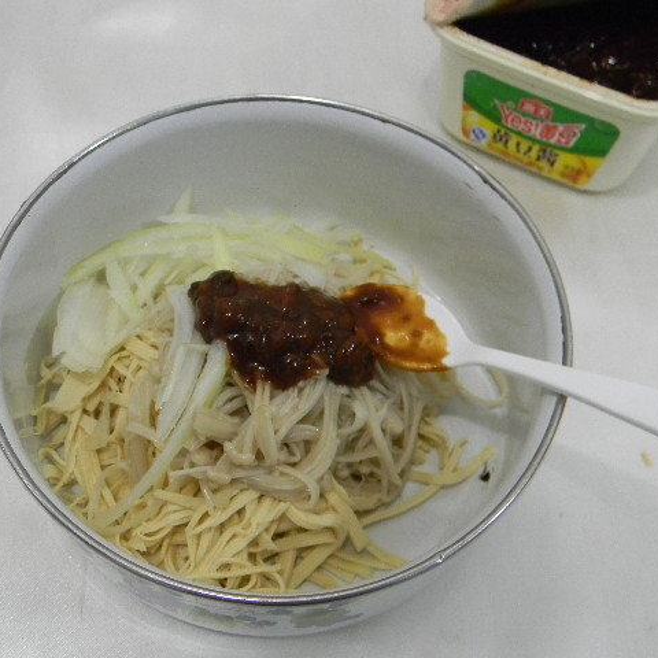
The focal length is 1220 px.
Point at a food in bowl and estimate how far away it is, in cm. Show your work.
Location: (236, 405)
Edge pixels: (59, 302), (413, 507)
Apparent span = sqrt((413 - 59)^2 + (507 - 302)^2) = 409 px
True span ≈ 14.1 cm
Depth = focal length * true span / apparent span = 1220 * 14.1 / 409 = 42.1 cm
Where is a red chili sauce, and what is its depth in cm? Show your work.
Location: (281, 331)
Edge pixels: (188, 294), (374, 363)
Apparent span = sqrt((374 - 188)^2 + (363 - 294)^2) = 198 px
True span ≈ 6.7 cm
Depth = focal length * true span / apparent span = 1220 * 6.7 / 198 = 41.3 cm
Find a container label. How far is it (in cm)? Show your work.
Location: (533, 130)
Edge pixels: (462, 99), (603, 161)
Apparent span = sqrt((603 - 462)^2 + (161 - 99)^2) = 154 px
True span ≈ 6.1 cm
Depth = focal length * true span / apparent span = 1220 * 6.1 / 154 = 48.3 cm
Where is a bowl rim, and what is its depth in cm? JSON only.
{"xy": [233, 595], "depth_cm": 35.4}
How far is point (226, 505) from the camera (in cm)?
41.4
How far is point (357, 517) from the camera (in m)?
0.425
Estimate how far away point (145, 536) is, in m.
0.409
